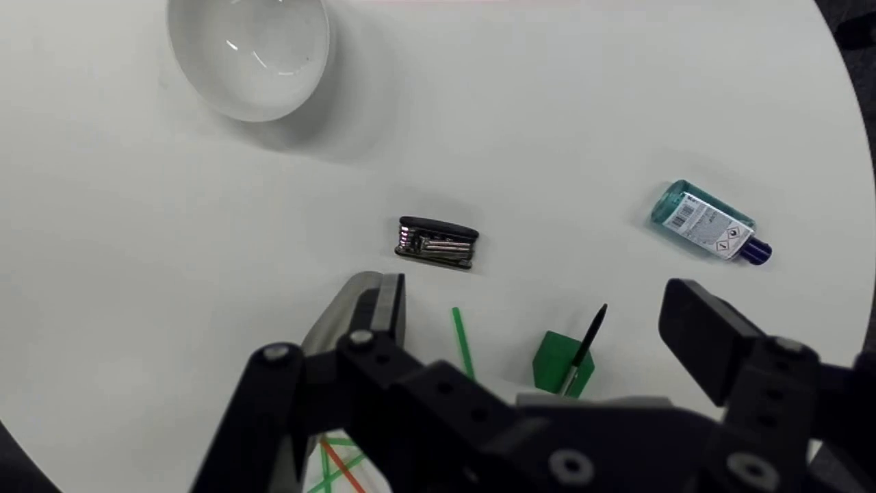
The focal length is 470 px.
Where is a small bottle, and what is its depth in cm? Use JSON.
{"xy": [688, 213], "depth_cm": 45.7}
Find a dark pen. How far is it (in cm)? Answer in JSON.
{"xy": [600, 313], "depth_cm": 48.0}
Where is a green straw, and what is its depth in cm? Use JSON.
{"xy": [457, 317], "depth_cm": 56.3}
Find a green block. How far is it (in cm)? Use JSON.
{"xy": [551, 361], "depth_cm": 51.1}
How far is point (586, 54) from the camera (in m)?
0.46
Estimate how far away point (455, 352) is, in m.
0.58
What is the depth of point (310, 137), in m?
0.52
